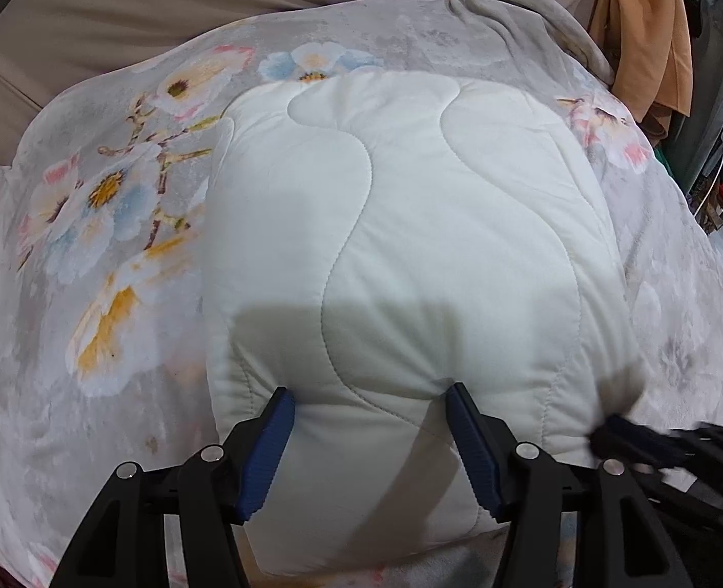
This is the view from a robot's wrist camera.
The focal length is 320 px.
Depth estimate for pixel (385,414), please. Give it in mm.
It's roughly 109 mm from the lens.
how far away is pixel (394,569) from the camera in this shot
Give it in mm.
Its depth is about 143 mm.
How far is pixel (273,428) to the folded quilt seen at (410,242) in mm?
About 81 mm, straight-line.
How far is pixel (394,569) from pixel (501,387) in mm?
The distance is about 149 mm.
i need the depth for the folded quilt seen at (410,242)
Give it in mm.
The folded quilt seen at (410,242) sits about 116 mm away.
